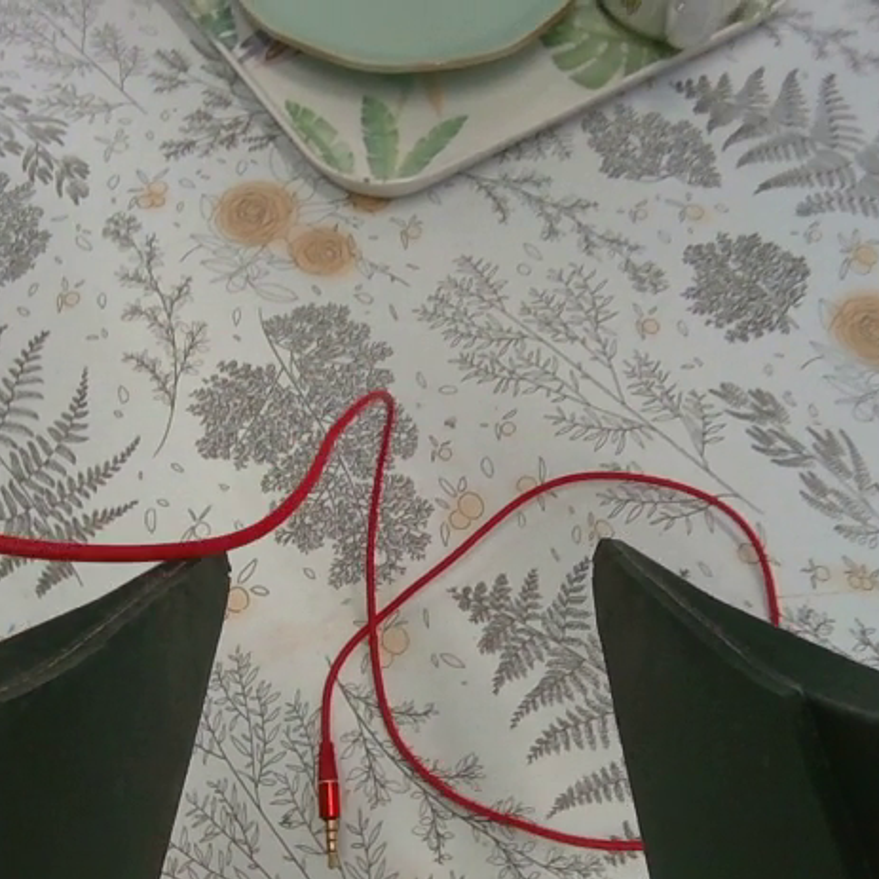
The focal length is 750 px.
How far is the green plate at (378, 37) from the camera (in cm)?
36.9
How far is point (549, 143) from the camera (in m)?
0.374
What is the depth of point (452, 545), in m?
0.287
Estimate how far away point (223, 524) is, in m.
0.291
